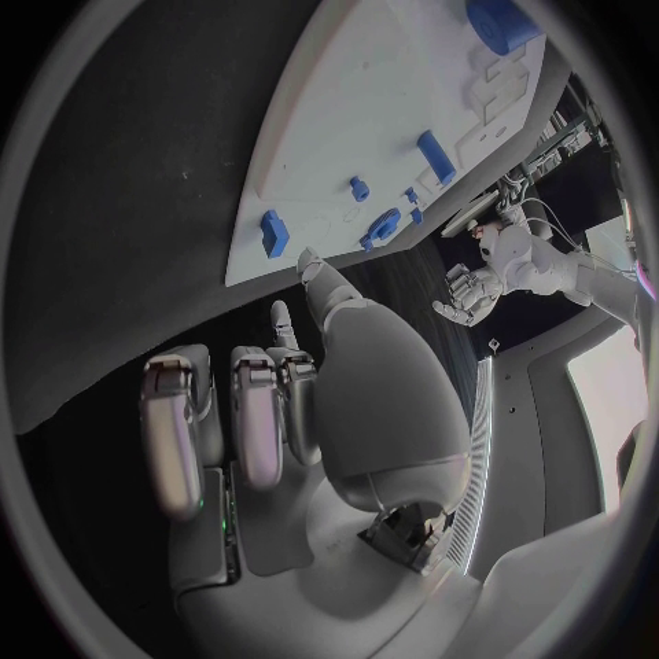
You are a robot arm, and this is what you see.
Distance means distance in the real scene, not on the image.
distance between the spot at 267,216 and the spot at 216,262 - 6.5 cm
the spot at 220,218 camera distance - 11.6 cm
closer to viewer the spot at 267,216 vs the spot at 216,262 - the spot at 267,216
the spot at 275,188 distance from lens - 9.8 cm
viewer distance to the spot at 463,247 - 228.3 cm
